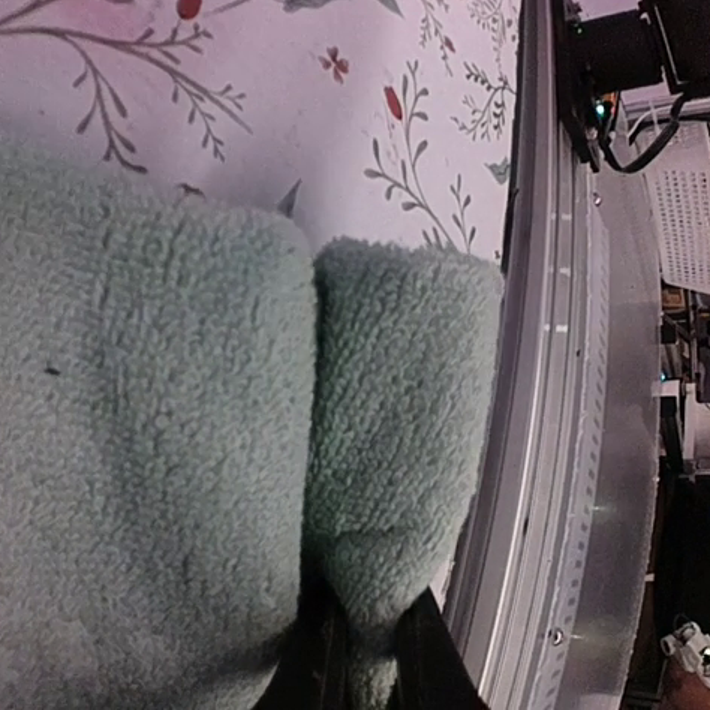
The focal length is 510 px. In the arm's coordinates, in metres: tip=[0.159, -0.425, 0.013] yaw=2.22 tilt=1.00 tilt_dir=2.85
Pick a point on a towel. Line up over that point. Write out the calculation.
Towel: pixel (105, 354)
Spot straight below the gripper: (314, 582)
Gap right in the image ≈ -0.052 m
Gap up in the image ≈ 0.047 m
Image right, in the arm's axes = (cos(yaw), sin(yaw)) = (cos(2.22), sin(2.22)) = (-0.605, 0.797)
Image up, in the arm's axes = (-sin(yaw), cos(yaw)) = (-0.797, -0.605)
Move = gap right * image right + gap up * image up = -0.052 * (-0.605, 0.797) + 0.047 * (-0.797, -0.605) = (-0.006, -0.070) m
New position = tip + move = (0.159, -0.425) + (-0.006, -0.070) = (0.153, -0.495) m
Distance to move = sqrt((-0.006)^2 + (-0.070)^2) = 0.070 m
Already lined up (within 0.02 m)? 0.070 >= 0.02, so no
